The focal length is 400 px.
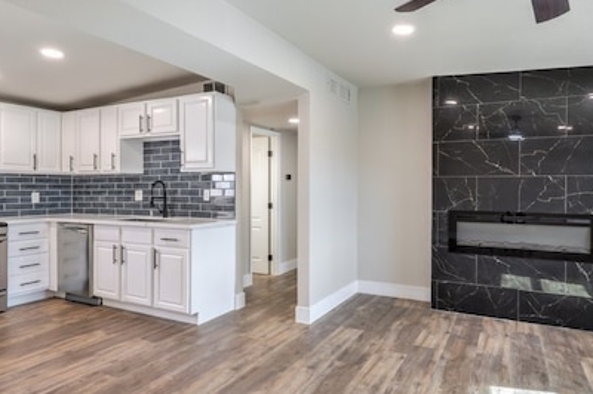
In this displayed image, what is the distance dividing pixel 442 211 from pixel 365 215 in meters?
0.95

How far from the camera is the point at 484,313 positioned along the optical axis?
3.93m

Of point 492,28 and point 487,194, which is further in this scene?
point 487,194

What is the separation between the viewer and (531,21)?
8.57 feet

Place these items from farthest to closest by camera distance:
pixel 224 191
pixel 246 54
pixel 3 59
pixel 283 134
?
1. pixel 283 134
2. pixel 224 191
3. pixel 3 59
4. pixel 246 54

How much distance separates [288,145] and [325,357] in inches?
149

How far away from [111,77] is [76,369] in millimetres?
2655

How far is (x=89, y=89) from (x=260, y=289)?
9.93 ft

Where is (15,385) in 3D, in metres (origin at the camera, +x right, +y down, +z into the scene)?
(-1.79, 1.21, 2.66)

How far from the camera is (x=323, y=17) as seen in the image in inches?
106

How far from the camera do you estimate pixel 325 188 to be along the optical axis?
4063 mm

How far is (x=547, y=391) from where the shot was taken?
2.48m

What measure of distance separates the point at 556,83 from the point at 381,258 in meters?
2.54

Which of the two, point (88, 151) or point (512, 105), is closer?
point (512, 105)

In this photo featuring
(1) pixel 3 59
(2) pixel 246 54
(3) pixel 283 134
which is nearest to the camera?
(2) pixel 246 54

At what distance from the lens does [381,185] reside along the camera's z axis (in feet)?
15.3

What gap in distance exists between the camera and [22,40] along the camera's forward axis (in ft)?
9.87

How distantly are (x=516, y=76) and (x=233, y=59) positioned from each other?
2.80 metres

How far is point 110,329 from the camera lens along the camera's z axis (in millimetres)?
3683

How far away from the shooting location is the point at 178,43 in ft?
7.91

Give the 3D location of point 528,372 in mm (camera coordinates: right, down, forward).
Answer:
(1638, 1234, 2750)

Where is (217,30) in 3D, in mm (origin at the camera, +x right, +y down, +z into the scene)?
(-481, -1028, 2465)

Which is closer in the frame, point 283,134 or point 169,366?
point 169,366
